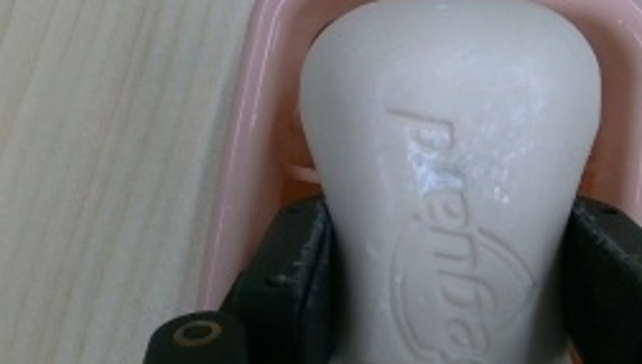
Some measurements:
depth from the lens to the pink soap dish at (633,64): 10 centimeters.
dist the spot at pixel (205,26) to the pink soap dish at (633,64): 10 centimeters.
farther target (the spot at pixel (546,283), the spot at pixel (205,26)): The spot at pixel (205,26).
